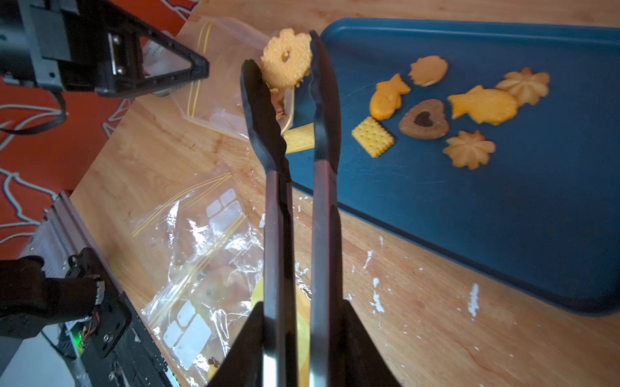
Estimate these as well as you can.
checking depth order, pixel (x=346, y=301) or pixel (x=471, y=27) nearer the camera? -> Pixel (x=346, y=301)
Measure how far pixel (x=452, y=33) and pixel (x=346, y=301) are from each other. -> About 14.1 in
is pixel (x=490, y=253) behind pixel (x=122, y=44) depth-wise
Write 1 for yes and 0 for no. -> 1
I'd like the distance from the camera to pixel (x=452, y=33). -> About 11.4 in
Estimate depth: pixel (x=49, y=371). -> About 14.7 in
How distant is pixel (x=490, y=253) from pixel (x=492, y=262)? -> About 0.3 in
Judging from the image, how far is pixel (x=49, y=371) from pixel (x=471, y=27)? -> About 32.4 in
